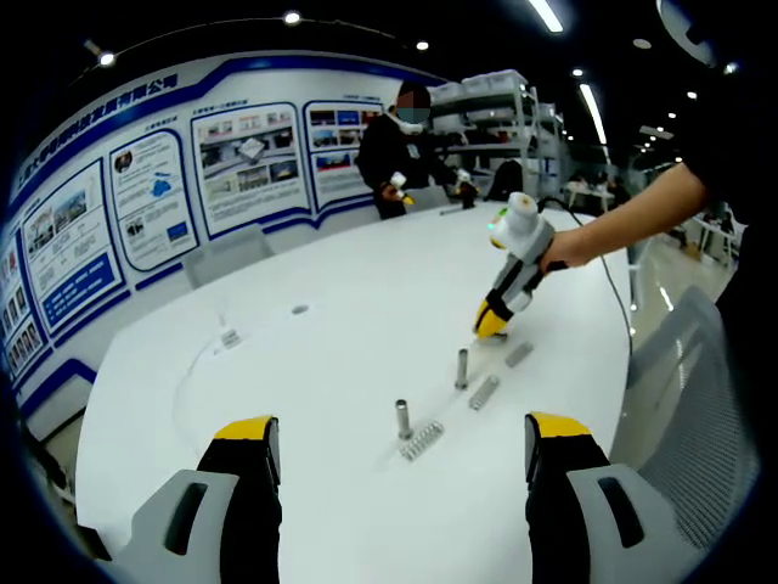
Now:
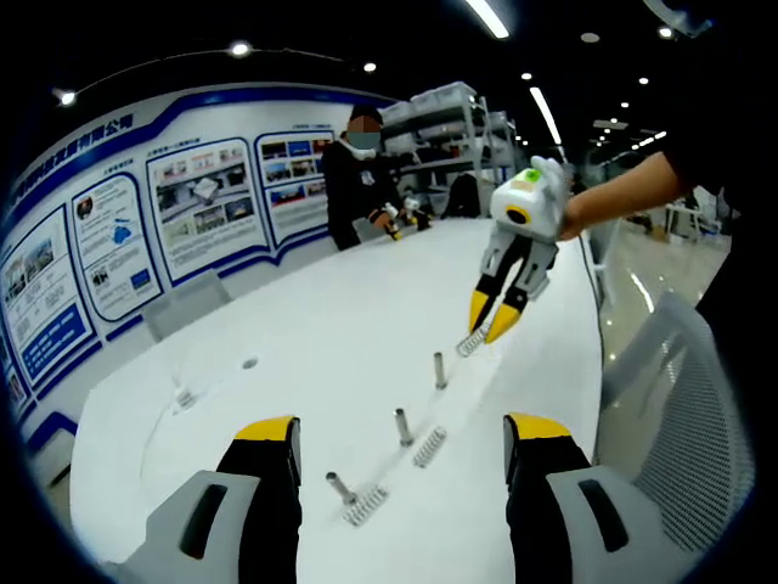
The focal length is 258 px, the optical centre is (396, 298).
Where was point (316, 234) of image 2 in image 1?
[360, 201]
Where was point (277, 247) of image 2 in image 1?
[319, 211]
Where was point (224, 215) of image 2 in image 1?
[268, 176]
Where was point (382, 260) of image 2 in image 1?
[429, 231]
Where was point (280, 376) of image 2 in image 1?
[332, 322]
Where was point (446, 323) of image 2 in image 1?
hidden
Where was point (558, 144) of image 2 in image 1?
[603, 144]
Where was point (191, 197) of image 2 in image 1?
[236, 156]
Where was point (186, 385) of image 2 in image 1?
[231, 325]
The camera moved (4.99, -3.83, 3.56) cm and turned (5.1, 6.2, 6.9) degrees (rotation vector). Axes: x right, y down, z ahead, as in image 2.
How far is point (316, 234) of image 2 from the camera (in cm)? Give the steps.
In image 1: (360, 201)
Lens distortion: small
With the camera's turn undone = (360, 201) rotated by (-5.1, -6.2, -6.9) degrees = (322, 231)
Disparity in x = 322 - 316 = 6 px, too small to triangulate
Depth ≈ 249.3 cm
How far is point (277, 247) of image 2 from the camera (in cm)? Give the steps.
In image 1: (319, 211)
Lens distortion: too large to triangulate
Depth ≈ 218.7 cm
